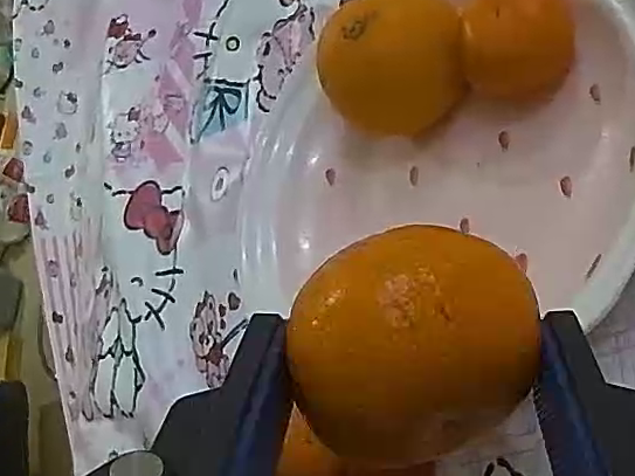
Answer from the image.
Can the hand, opened 5.8 cm, get around the big orange at (413, 335)? -> Yes.
What's the distance from my viewpoint to the pink strawberry-patterned plate? -> About 25.1 cm.
